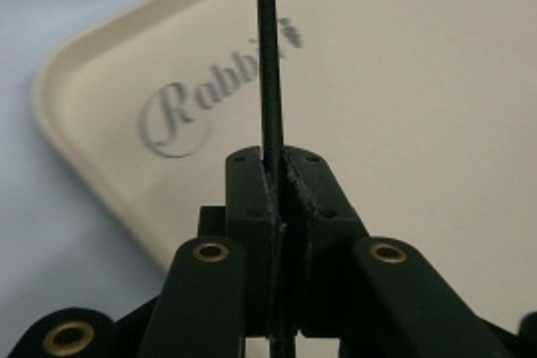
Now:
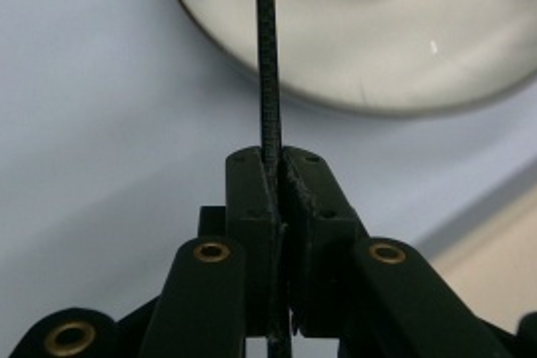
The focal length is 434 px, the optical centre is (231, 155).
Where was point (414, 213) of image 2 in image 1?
[82, 24]
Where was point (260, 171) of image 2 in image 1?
on the gripper
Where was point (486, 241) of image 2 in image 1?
[139, 37]
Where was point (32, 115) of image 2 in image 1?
out of view
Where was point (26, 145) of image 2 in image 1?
out of view
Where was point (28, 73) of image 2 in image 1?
out of view
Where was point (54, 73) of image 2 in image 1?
out of view
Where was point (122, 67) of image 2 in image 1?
out of view
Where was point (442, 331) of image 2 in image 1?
on the gripper
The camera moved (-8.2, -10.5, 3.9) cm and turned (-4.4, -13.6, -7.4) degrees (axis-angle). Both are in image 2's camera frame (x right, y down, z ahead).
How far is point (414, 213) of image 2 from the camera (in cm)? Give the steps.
In image 1: (82, 24)
Lens distortion: small
Without the rotation = (82, 24) rotated by (4.4, 13.6, 7.4) degrees = (207, -18)
Shift in y = -18 - 213 = -231 px
Pixels from centre = -18 - 155 = -173 px
Depth = (focal length * move down - pixels from centre * move ahead) / shift = (434 * (-10.5) - (-173) * 3.9) / (-231) = (-4557 - (-674.7)) / (-231) = -3882.3 / (-231) = 16.8 cm
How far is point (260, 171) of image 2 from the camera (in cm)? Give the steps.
In image 1: it moves with the camera, so can't triangulate
Estimated depth ≈ 9.2 cm
